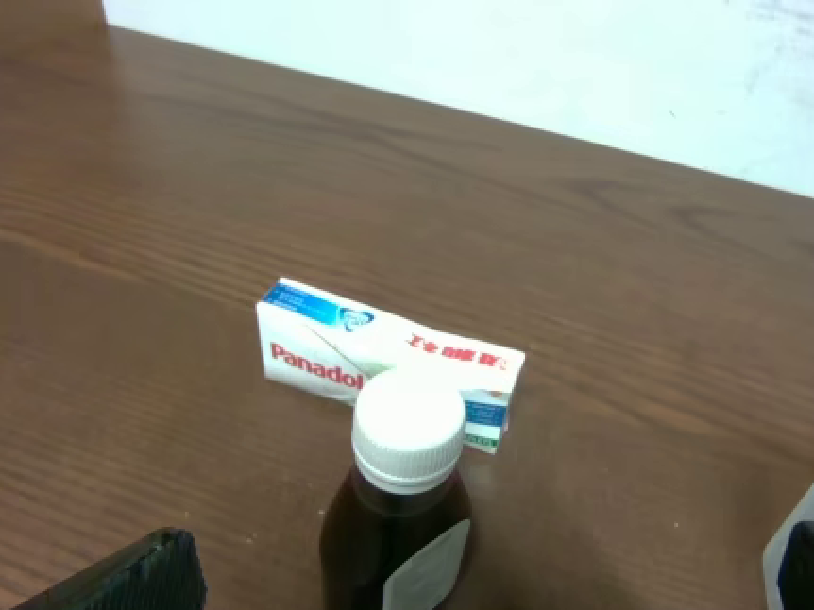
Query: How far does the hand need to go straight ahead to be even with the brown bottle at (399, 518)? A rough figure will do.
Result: Close to 6cm.
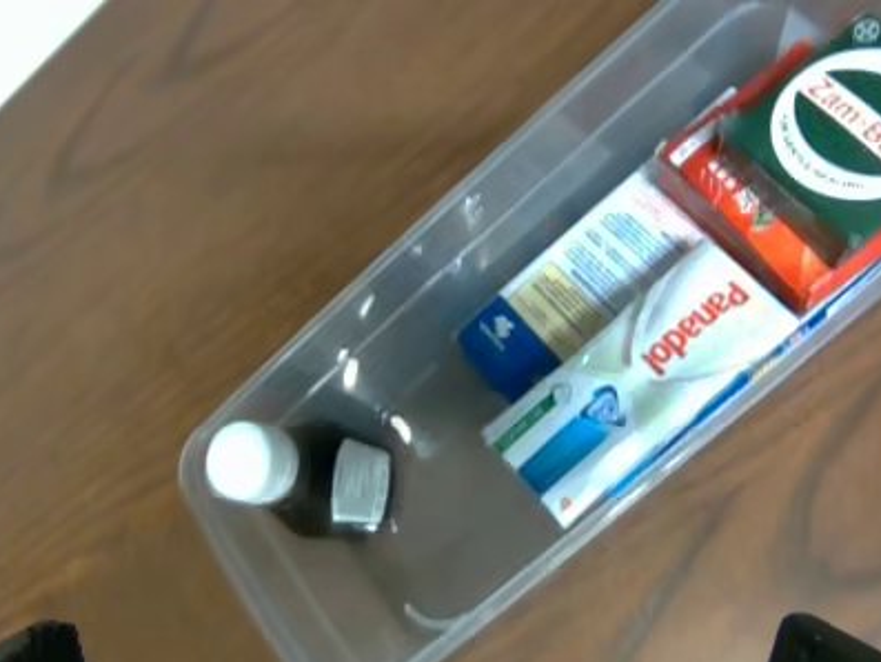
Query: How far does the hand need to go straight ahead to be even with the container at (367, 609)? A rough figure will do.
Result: Close to 21cm.
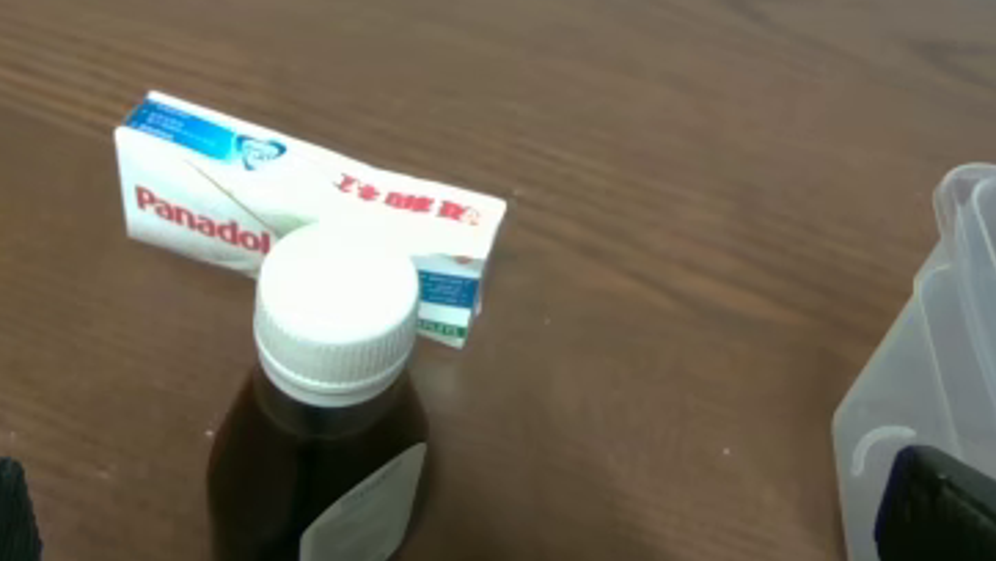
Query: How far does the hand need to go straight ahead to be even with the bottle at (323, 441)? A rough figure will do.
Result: Close to 6cm.
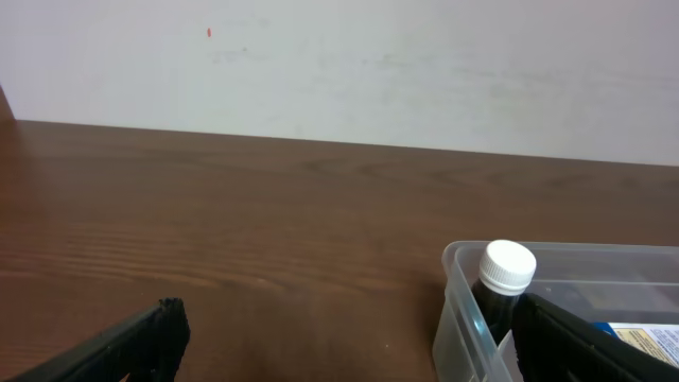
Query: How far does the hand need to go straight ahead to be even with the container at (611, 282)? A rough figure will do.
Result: Close to 14cm.
